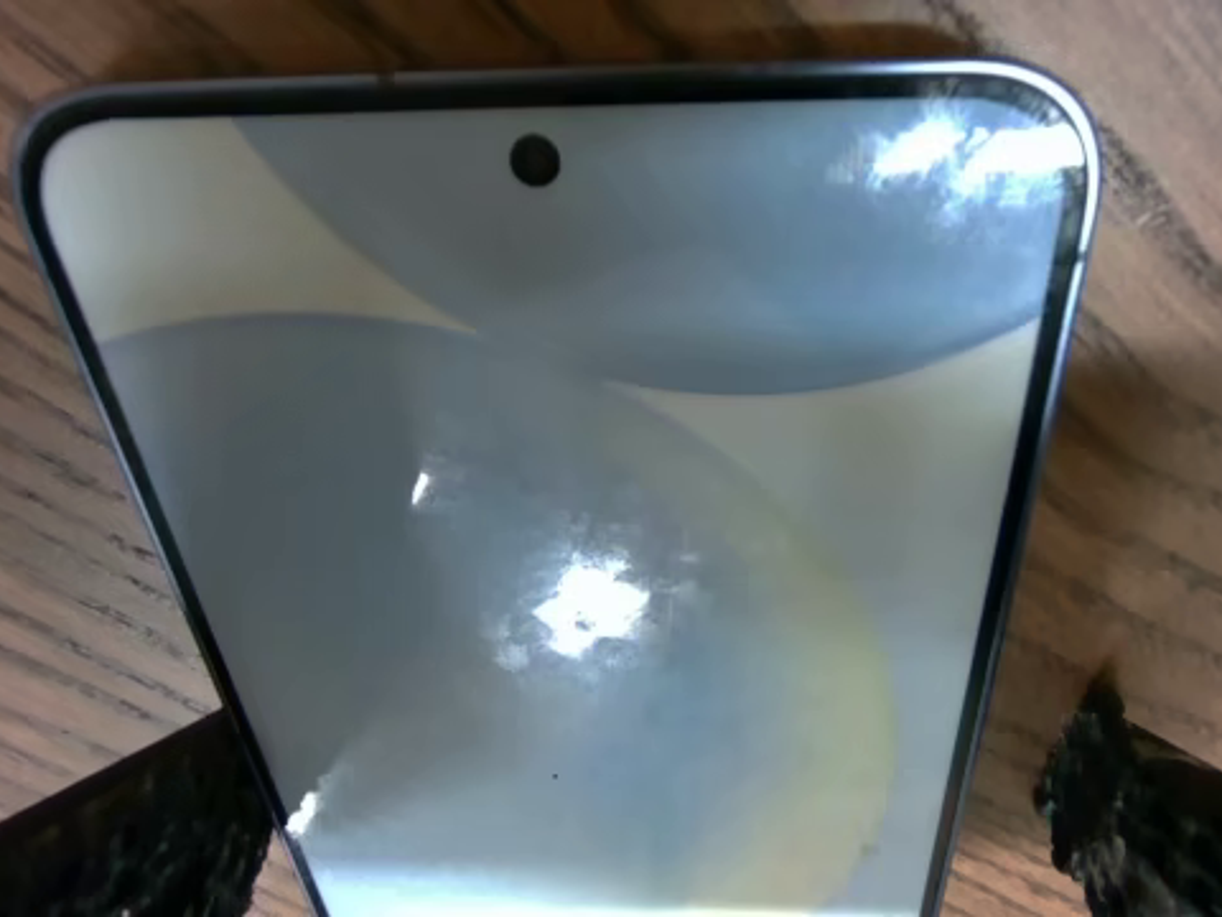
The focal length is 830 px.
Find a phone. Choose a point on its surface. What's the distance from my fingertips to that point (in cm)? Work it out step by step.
Where the fingertips would meet: at (673, 752), depth: about 9.5 cm
Phone: at (568, 347), depth: about 6.6 cm
Ahead = object depth - fingertip depth = 6.6 - 9.5 = -2.9 cm
Right of the fingertips: about -0.8 cm
Down from the fingertips: about -4.3 cm
Distance = sqrt(ahead^2 + right^2 + down^2) = sqrt((-2.9)^2 + (-0.8)^2 + (-4.3)^2) = 5.2 cm
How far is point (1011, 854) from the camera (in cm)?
10.4
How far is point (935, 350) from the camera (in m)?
0.07
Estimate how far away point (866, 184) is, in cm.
6.0
